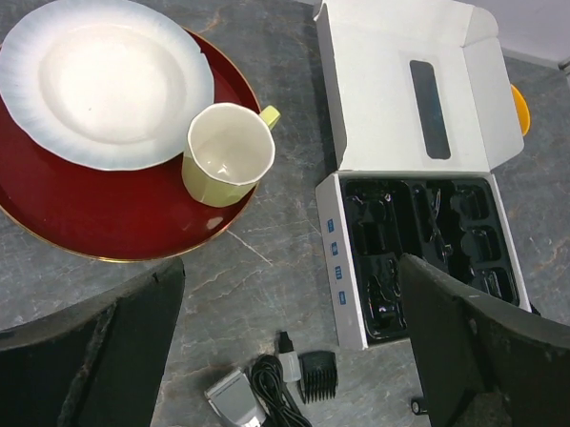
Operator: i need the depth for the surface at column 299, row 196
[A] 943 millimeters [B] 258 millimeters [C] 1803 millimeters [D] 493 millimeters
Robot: [D] 493 millimeters
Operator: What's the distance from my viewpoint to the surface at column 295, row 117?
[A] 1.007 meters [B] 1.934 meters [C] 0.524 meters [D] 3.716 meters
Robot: [C] 0.524 meters
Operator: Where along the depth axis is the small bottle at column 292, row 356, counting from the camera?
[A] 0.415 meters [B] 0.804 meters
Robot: [A] 0.415 meters
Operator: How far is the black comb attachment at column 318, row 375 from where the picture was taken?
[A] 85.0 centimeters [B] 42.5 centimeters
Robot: [B] 42.5 centimeters
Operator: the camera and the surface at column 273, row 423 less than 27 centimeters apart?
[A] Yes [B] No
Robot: [B] No
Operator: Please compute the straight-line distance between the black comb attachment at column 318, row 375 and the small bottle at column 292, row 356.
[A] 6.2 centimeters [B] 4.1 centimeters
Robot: [B] 4.1 centimeters
